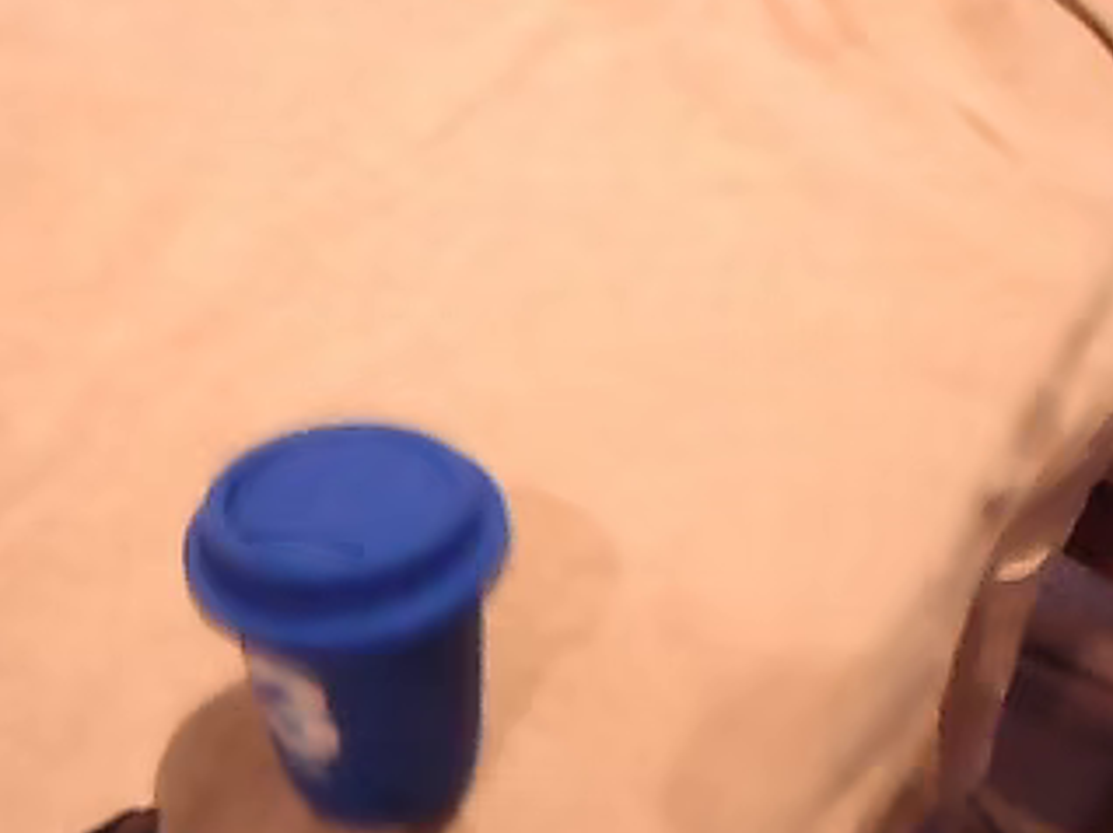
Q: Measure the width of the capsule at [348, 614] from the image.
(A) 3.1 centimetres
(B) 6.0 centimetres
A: A
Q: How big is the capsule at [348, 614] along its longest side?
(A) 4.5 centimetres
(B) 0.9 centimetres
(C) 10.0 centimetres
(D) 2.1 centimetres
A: A
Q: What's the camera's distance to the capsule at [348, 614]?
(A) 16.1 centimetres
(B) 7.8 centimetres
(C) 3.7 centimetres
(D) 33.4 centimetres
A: A
